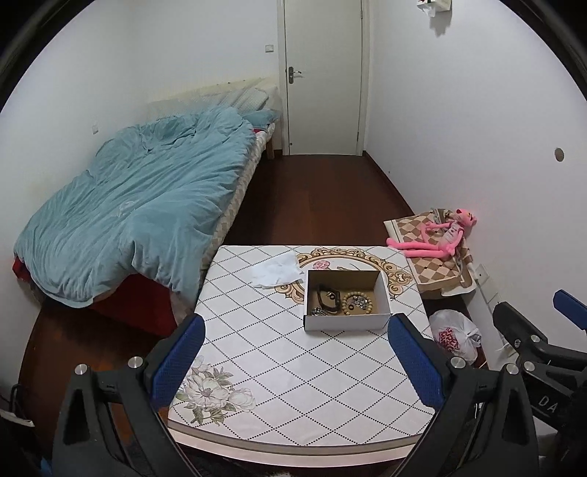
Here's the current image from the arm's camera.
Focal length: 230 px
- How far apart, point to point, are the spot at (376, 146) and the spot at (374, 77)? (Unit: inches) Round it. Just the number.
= 30
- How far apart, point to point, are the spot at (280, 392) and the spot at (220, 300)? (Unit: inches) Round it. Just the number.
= 11
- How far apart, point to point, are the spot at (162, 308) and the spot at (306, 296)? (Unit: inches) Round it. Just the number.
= 17
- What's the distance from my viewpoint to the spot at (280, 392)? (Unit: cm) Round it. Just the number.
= 37
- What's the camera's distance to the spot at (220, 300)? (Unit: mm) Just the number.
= 528
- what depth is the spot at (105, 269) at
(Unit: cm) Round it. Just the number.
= 44
